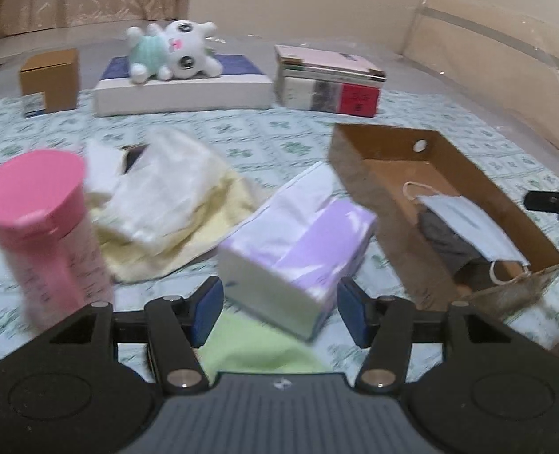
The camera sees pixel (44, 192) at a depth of 175 millimetres.
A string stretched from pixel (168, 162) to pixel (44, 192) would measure 180 millimetres.
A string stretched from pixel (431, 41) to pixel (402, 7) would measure 253 millimetres.
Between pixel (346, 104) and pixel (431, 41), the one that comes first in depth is pixel (346, 104).
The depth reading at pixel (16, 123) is 486 millimetres.
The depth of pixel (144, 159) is 339 millimetres.
